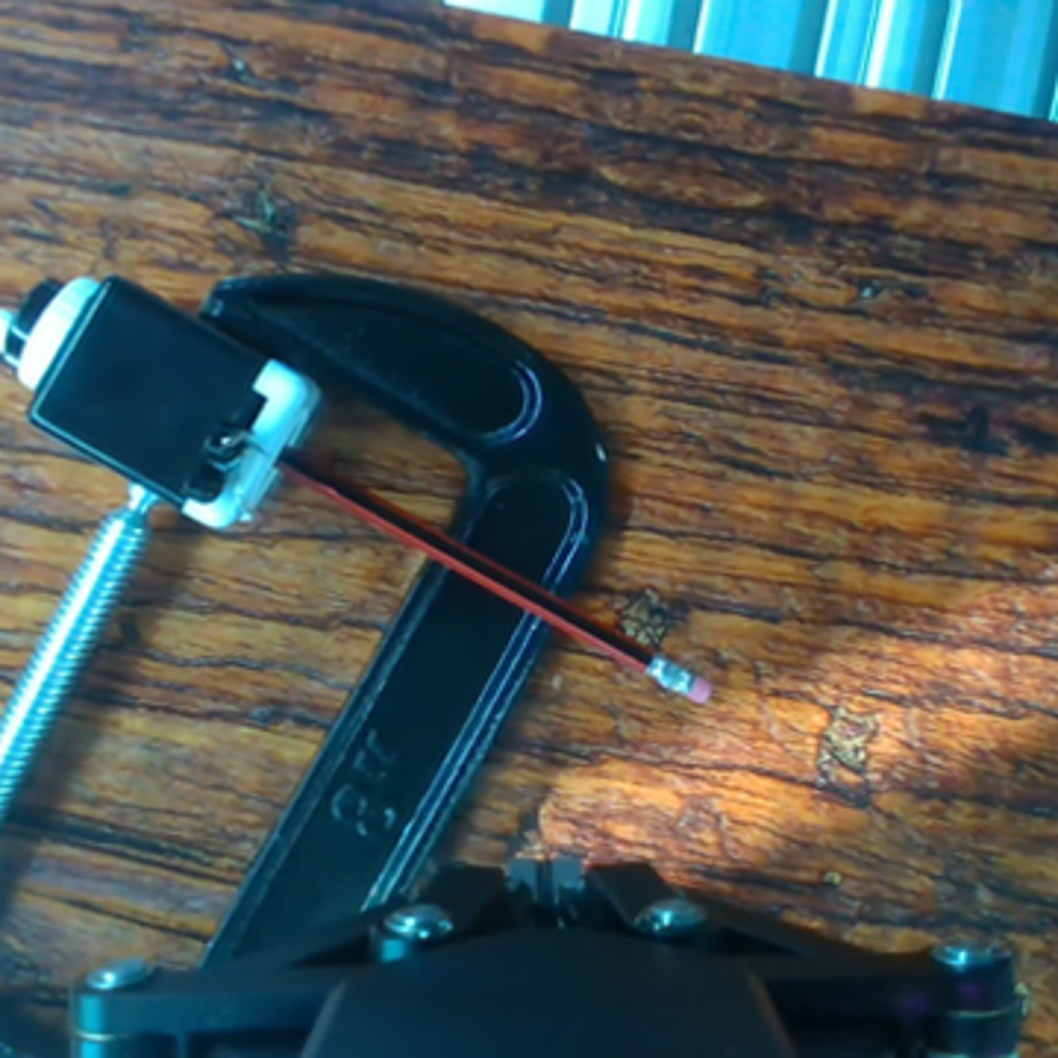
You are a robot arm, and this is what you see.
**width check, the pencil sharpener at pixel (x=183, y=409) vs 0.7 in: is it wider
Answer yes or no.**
yes

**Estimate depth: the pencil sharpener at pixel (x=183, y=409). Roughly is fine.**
Depth: 0.33 m.

